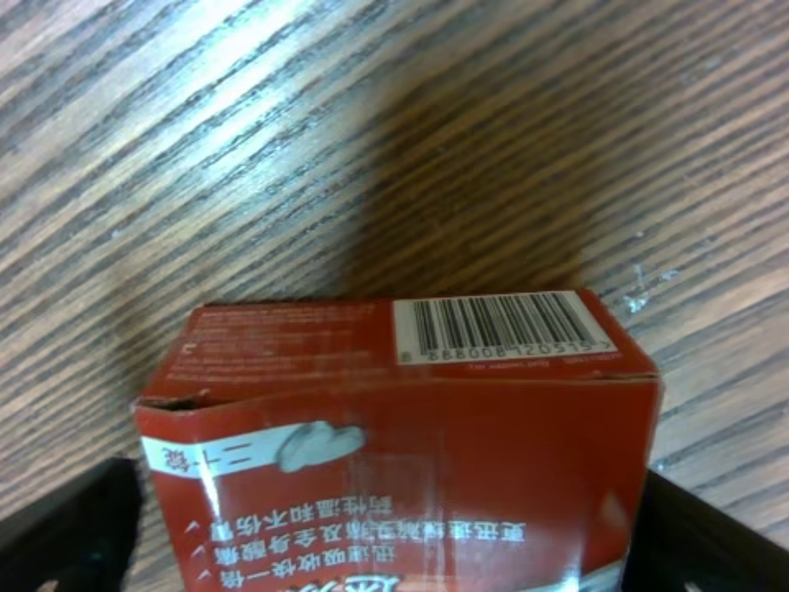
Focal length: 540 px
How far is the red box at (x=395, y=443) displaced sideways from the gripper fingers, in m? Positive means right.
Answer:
+0.004
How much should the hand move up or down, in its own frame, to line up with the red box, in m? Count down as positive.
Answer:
-0.025
